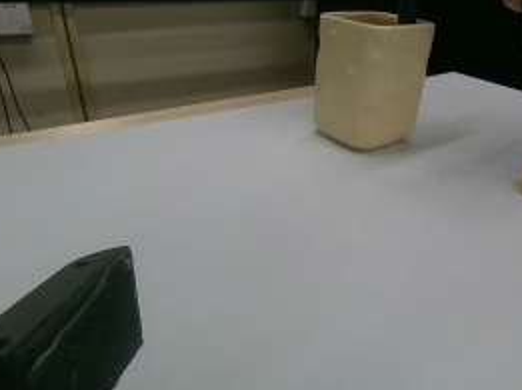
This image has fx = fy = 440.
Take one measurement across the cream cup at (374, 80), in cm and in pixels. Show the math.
Actual span ≈ 9.6 cm
Opposite edges: (317, 75), (422, 85)
Span in pixels = √((422 - 317)² + (85 - 75)²) = 105 px
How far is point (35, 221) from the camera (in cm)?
28.2
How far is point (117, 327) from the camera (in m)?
0.082
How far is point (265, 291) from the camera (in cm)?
23.8
